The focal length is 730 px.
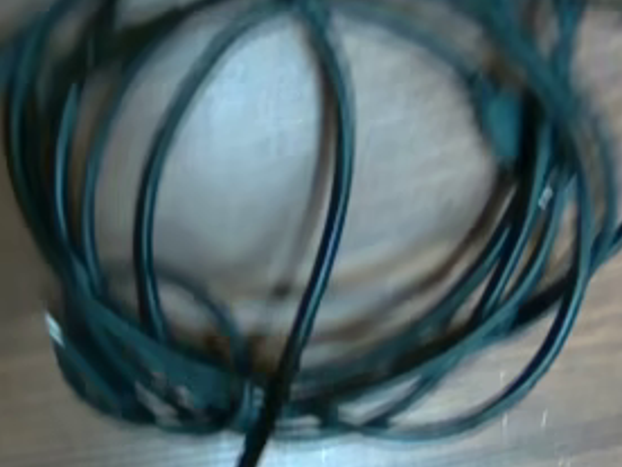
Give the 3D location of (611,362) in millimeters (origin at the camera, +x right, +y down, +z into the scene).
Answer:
(93, 41, 246)

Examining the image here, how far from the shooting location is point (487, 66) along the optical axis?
0.215m

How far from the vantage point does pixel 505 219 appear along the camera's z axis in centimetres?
22.6

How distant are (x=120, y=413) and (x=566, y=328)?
0.139m

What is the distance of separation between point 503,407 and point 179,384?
10.4 centimetres

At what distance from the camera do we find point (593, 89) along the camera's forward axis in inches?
8.81

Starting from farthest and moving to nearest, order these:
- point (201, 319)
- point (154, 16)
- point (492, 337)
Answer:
point (492, 337)
point (201, 319)
point (154, 16)

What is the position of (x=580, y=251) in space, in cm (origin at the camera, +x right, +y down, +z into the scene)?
(7.8, 0.6, 23.1)

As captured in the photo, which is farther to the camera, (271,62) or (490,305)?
(490,305)

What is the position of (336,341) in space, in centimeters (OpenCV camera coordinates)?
(0.7, 3.3, 22.4)

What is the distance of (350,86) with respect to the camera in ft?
0.682

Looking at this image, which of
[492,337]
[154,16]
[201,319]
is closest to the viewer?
[154,16]

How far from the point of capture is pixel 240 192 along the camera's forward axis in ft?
0.680

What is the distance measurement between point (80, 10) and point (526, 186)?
13.3cm

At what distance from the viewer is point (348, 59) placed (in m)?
0.206

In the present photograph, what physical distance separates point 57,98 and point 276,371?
10.1 cm

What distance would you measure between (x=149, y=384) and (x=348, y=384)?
6.1 centimetres

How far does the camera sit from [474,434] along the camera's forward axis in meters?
0.241

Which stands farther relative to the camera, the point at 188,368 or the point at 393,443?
the point at 393,443

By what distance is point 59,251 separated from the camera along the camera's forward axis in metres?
0.198

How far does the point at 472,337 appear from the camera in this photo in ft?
0.754

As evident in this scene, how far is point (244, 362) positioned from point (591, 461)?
4.81 inches

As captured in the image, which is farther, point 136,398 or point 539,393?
point 539,393
